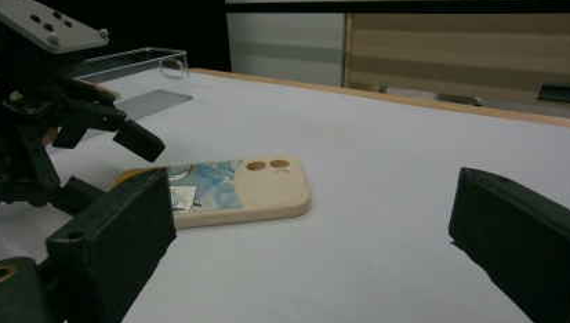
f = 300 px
how far away is the spot at (235,300) from the case @ (240,192)
[centimetres] A rough figure will do. -> 9 centimeters
the depth at the case @ (240,192), in centimetres? A rough figure will do. -> 24 centimeters
I want the one farther from the camera, the spot at (294,148) or the spot at (482,203). -> the spot at (294,148)
Work out how far the spot at (235,300) is from the camera's viewpoint. [centimetres] A rough figure will do. -> 17 centimeters
When you look at this picture and think about how far things are from the camera, which would you say is nearer, the spot at (254,181) or the spot at (76,224)? -> the spot at (76,224)
